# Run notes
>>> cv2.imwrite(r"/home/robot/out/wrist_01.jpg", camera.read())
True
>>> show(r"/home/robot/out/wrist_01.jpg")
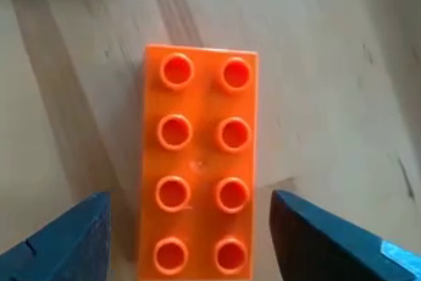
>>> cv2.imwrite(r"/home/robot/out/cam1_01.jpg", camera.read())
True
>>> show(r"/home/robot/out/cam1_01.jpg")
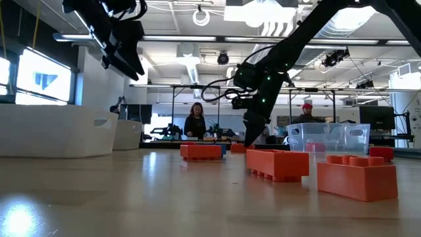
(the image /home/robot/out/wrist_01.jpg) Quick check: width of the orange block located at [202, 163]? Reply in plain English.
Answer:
Close to 31 millimeters.
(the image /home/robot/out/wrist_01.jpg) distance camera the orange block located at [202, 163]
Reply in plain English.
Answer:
Depth: 106 millimeters.
